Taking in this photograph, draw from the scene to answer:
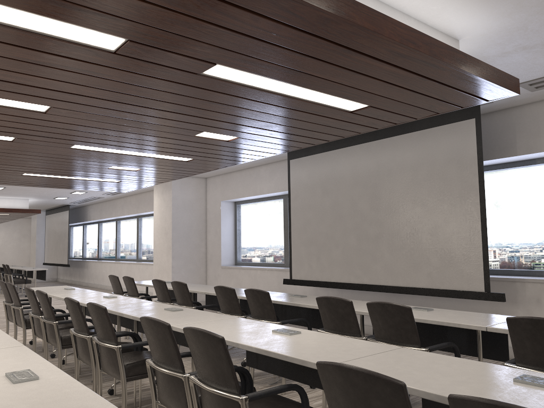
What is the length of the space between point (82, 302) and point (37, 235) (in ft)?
54.2

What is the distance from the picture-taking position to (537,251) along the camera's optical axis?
224 inches

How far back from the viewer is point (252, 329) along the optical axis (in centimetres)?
315

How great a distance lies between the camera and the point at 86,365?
5408 millimetres

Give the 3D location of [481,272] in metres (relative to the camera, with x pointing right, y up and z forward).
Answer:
(2.28, -0.75, 5.14)

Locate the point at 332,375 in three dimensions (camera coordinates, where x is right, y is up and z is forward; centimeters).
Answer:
(21, -59, 163)

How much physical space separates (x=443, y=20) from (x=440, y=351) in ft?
13.4

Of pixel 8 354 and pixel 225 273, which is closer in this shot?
pixel 8 354

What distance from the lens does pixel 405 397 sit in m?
1.42

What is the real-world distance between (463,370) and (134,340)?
2779 mm

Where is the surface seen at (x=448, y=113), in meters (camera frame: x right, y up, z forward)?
(2.07, 1.06, 5.54)

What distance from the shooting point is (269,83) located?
3308mm

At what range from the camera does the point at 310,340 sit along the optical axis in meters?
2.75

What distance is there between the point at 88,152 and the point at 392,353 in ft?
14.5

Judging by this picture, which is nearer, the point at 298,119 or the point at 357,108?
the point at 357,108

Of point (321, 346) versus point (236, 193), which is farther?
point (236, 193)

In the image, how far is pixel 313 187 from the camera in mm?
7238

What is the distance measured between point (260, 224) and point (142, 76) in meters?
6.96

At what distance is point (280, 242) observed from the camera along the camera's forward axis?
9412mm

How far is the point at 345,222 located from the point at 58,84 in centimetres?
441

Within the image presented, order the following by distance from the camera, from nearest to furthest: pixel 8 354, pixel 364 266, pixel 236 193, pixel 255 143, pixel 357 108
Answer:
pixel 8 354 → pixel 357 108 → pixel 255 143 → pixel 364 266 → pixel 236 193

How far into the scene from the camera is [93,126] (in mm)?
4358

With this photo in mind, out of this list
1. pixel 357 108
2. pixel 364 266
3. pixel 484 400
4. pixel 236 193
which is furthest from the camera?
pixel 236 193
